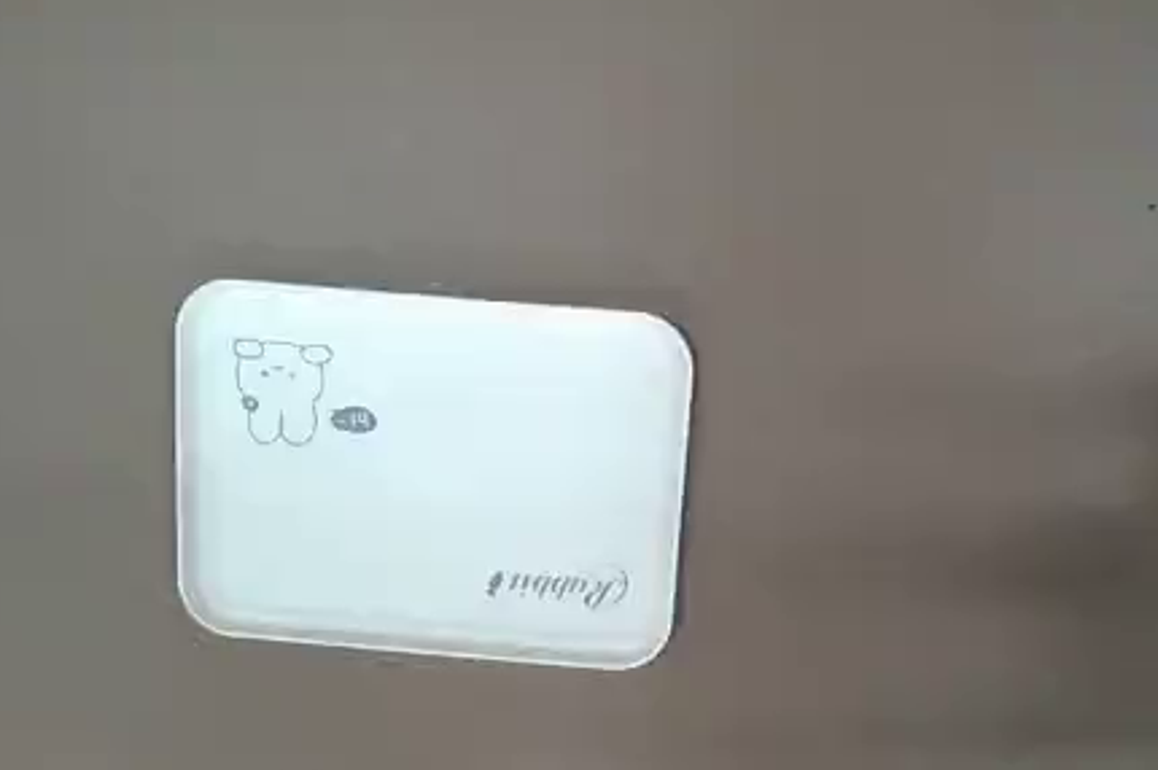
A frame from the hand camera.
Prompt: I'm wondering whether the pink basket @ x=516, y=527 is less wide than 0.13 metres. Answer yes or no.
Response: No pink basket in this image.

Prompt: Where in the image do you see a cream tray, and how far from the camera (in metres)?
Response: x=434, y=475, 0.639 metres

